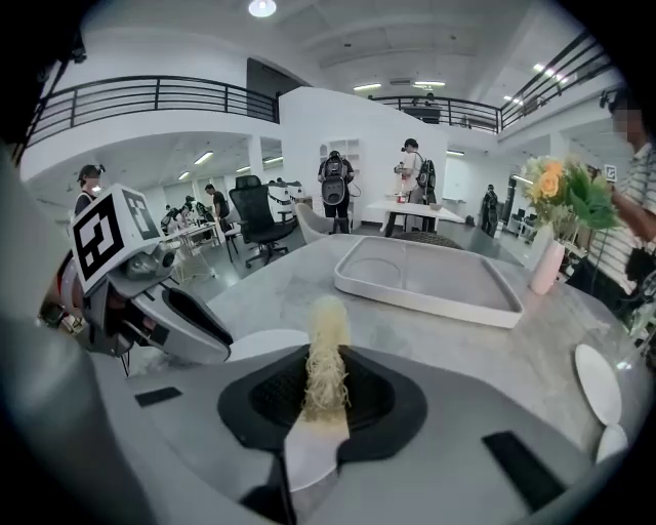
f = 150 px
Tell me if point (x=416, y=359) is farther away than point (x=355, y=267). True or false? false
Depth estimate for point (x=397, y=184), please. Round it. 9 feet
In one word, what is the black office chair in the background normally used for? Sitting
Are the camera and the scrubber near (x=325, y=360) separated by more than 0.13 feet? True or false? true
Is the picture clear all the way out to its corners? No, the corners are dark and the edges look blurry and distorted by the wide-angle lens.
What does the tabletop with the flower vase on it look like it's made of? Marble or similar stone
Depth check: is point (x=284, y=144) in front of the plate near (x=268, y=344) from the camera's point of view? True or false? false
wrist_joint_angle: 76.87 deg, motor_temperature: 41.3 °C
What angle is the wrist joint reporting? The wrist joint is reporting an angle of 76.87 degrees.
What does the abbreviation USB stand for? Universal Serial Bus
